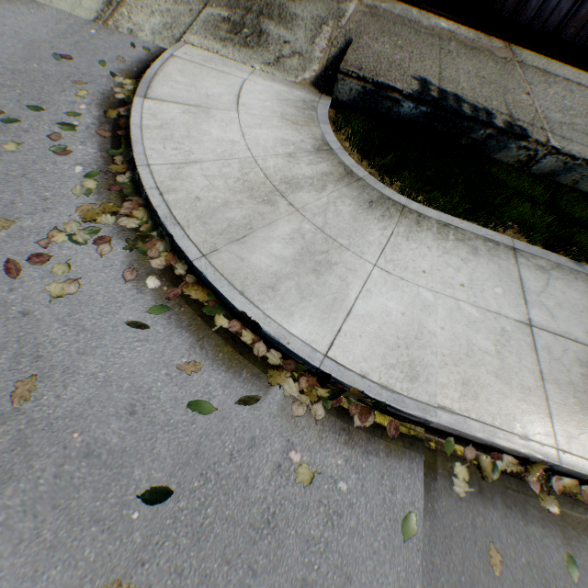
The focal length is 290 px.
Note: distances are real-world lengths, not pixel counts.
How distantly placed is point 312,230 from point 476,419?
255 cm

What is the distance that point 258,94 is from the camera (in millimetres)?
5023

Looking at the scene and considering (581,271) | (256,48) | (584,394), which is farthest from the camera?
(256,48)

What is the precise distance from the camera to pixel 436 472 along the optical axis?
2572 millimetres

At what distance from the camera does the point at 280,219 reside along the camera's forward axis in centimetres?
354

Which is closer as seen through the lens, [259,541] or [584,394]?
[259,541]

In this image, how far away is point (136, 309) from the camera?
2799 millimetres

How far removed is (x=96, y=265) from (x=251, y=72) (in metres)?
4.67

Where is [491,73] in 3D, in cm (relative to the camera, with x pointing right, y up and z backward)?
(447, 501, -667)

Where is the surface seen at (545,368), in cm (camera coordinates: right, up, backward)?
(270, -81, -316)

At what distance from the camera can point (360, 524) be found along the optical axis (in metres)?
2.26

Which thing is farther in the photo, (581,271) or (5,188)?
(581,271)

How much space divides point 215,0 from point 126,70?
2.75m

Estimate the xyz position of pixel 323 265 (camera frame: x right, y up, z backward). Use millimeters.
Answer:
(335, 314, -3295)

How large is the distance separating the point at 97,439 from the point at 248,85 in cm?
557

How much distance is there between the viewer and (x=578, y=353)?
3.38 meters

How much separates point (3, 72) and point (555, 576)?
8.55m

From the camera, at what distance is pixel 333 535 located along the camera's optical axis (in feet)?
7.19

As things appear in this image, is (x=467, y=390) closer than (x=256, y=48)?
Yes

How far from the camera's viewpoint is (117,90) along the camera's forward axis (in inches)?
180

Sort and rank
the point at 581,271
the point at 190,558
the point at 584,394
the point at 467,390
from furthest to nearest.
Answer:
the point at 581,271 → the point at 584,394 → the point at 467,390 → the point at 190,558

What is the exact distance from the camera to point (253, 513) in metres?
2.16

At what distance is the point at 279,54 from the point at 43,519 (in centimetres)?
733
